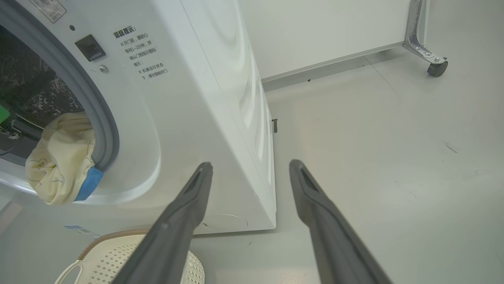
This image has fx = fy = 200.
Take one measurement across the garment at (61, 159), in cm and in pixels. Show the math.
True size ≈ 14.2 cm
Opposite edges: (53, 120), (70, 202)
Apparent size = √((70 - 53)² + (202 - 120)²) = 84 px
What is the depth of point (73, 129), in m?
0.328
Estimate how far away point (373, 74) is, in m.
0.762
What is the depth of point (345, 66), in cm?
85.9
